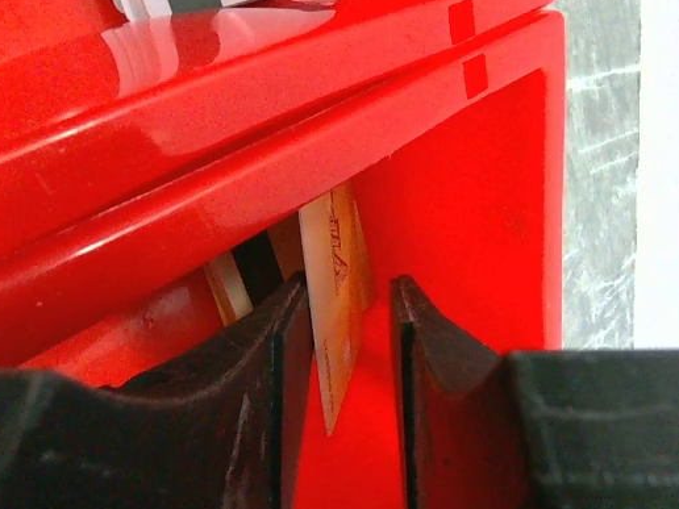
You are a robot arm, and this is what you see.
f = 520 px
gripper tip distance to the tan card at (330, 286) - 1.0 cm
